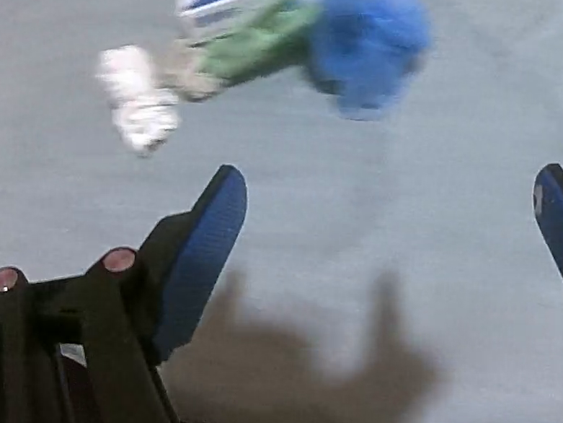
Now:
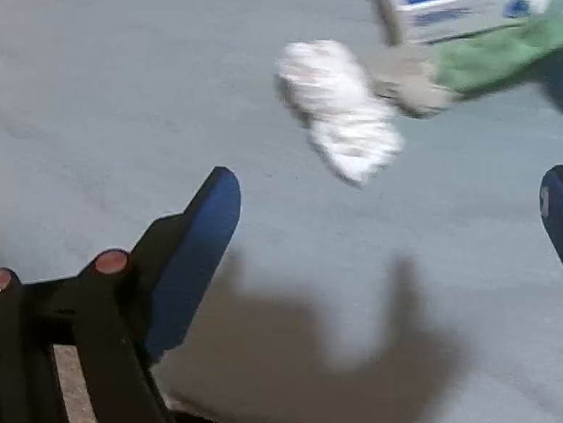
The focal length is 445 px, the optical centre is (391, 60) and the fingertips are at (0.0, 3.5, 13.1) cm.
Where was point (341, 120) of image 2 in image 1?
[130, 106]
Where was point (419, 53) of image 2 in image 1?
[189, 48]
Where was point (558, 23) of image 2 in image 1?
[290, 12]
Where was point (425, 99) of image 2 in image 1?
[195, 86]
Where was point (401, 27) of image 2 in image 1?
[186, 29]
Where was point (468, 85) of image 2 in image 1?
[226, 71]
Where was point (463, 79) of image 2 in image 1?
[220, 67]
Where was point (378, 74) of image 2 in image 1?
[165, 69]
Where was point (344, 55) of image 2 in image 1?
[141, 55]
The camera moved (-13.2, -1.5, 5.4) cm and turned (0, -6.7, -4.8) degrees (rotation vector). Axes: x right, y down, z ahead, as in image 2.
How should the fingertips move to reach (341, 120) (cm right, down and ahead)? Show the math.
Same point in image 1: (130, 106)
Lens distortion: too large to triangulate
Depth by eye ≈ 25.3 cm
Right of the camera = (x − centre x) × depth / focal length = (341 − 391) × 25.3 / 445 = -2.8 cm
Down from the camera = (y − centre y) × depth / focal length = (120 − 60) × 25.3 / 445 = 3.4 cm
From the fingertips = (right, down, depth) − fingertips = (-2.8, 3.4, 25.3) − (0.0, 3.5, 13.1) = (-2.8, -0.1, 12.2) cm
Would the fingertips close on that exact spot? no
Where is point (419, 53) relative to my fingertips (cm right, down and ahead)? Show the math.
Same point in image 1: (189, 48)
Lens distortion: too large to triangulate
Depth by eye ≈ 28.7 cm
Right of the camera = (x − centre x) × depth / focal length = (419 − 391) × 28.7 / 445 = 1.8 cm
Down from the camera = (y − centre y) × depth / focal length = (53 − 60) × 28.7 / 445 = -0.5 cm
From the fingertips = (right, down, depth) − fingertips = (1.8, -0.5, 28.7) − (0.0, 3.5, 13.1) = (1.8, -4.0, 15.6) cm
Would the fingertips close on that exact spot? no
